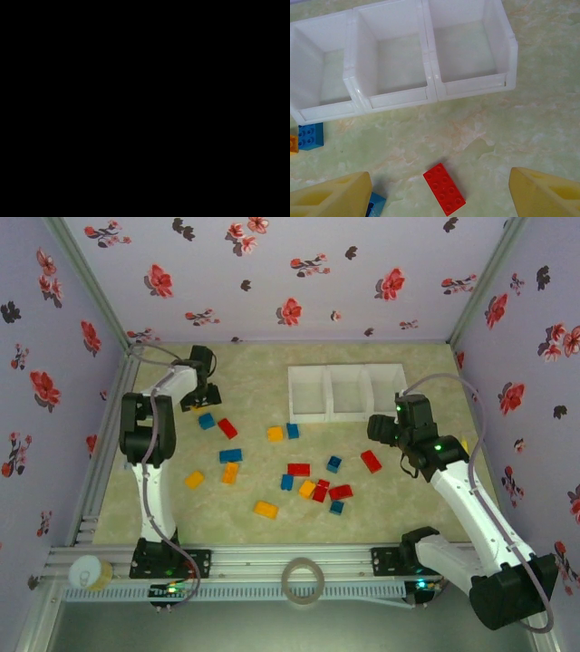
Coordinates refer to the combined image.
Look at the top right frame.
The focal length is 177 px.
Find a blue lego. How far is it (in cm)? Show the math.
Location: (310, 136)
Edges: (310, 124), (311, 149)
Size in pixels = sqrt((311 - 310)**2 + (149 - 124)**2) = 25 px
Physical size ~ 4.3 cm
Depth = focal length * physical size / size in pixels = 177 * 4.3 / 25 = 30.4 cm
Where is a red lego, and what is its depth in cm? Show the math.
Location: (444, 188)
Edges: (434, 195), (454, 183)
Size in pixels = sqrt((454 - 434)**2 + (195 - 183)**2) = 23 px
Physical size ~ 3.2 cm
Depth = focal length * physical size / size in pixels = 177 * 3.2 / 23 = 24.6 cm
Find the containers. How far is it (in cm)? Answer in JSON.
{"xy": [430, 86], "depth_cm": 26.5}
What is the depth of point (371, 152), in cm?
29.6
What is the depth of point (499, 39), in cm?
27.6
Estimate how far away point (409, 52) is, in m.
0.351
